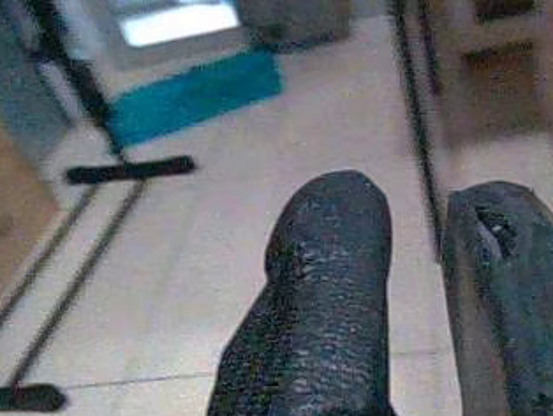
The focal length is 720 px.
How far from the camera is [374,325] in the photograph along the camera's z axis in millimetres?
67

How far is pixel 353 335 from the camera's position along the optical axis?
6.5 centimetres

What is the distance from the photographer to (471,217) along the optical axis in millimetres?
81

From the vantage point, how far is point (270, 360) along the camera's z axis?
2.49 inches

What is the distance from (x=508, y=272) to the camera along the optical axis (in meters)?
0.068

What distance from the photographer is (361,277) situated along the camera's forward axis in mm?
72

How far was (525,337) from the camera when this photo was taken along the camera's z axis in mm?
61

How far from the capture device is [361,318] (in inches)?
2.62
